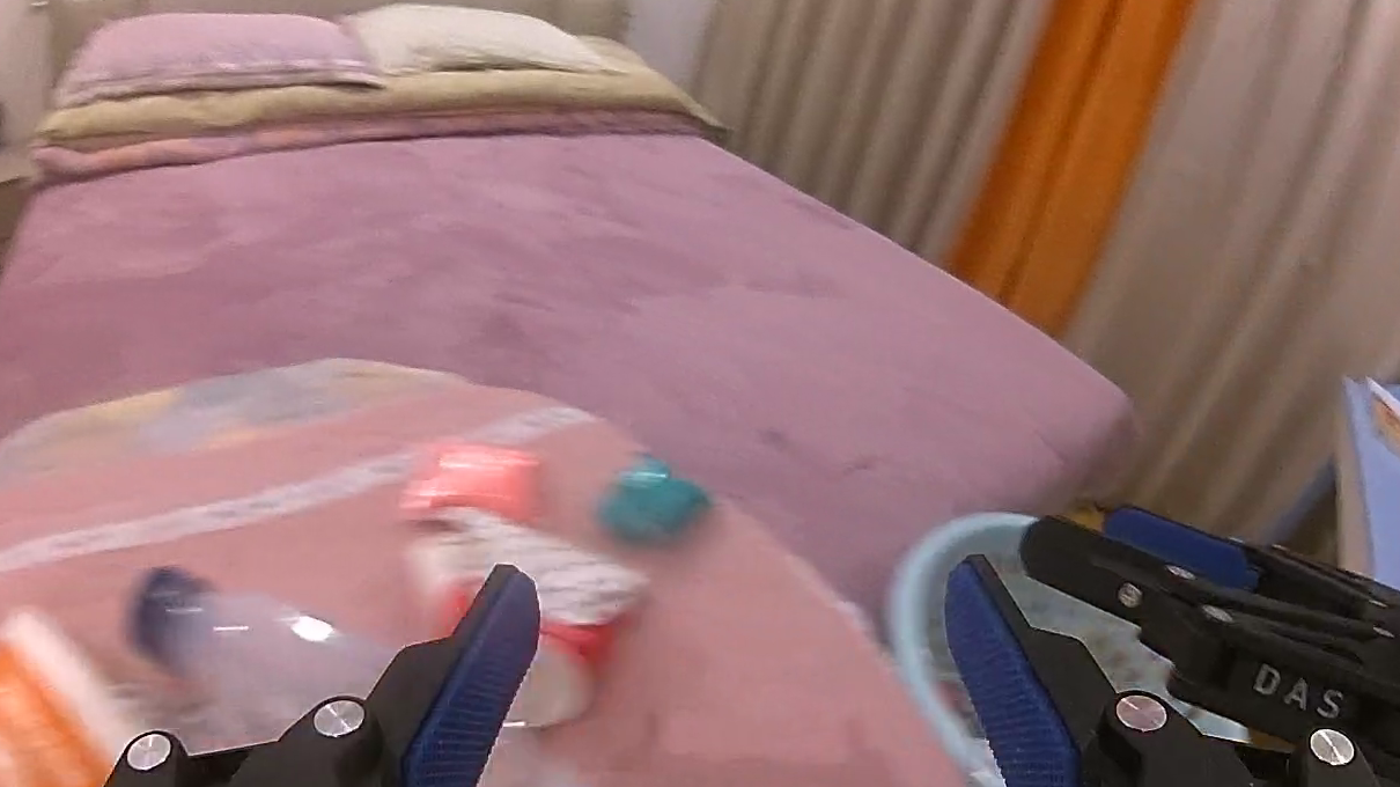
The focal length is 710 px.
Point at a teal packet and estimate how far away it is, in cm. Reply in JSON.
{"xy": [647, 507], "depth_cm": 34.6}
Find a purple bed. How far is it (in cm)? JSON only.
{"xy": [514, 276], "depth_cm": 95.3}
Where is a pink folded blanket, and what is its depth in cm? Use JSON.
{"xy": [722, 785], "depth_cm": 25.5}
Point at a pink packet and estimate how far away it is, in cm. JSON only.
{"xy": [473, 484], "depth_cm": 32.5}
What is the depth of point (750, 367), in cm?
91.3
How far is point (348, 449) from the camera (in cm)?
33.4
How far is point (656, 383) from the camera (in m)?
0.826
